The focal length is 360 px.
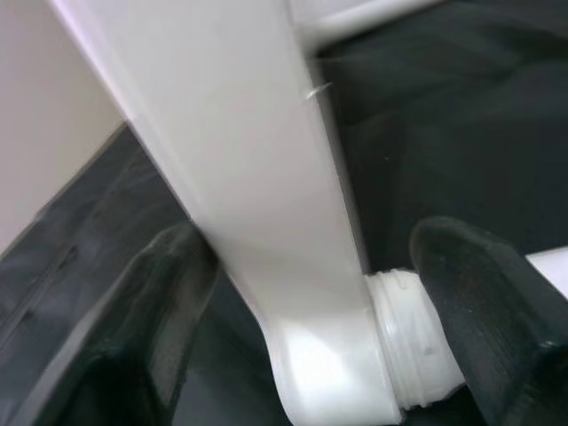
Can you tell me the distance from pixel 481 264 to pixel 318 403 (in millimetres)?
60

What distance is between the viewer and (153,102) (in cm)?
6.7

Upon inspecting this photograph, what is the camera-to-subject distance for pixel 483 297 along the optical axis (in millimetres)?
67

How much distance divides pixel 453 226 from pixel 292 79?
2.00 inches

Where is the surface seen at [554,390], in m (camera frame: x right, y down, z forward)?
(0.041, 0.027, 0.055)

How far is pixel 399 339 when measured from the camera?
9.7cm

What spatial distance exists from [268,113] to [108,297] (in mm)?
44

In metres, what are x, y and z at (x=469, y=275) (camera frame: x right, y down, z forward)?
(0.037, 0.013, 0.072)

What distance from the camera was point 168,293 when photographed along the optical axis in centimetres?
6.7

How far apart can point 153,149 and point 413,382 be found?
0.09m

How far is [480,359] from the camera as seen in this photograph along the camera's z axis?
0.229 feet

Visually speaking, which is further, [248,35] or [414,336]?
[414,336]

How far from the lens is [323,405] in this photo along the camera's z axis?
99 mm

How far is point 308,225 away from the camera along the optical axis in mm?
80

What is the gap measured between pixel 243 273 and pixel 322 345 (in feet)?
0.11

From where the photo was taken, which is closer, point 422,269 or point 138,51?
point 138,51

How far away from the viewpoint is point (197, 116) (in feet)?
0.22

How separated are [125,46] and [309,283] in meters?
0.07

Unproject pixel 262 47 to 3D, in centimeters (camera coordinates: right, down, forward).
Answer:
(-0.4, -2.8, 6.1)

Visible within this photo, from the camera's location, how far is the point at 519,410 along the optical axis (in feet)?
0.20
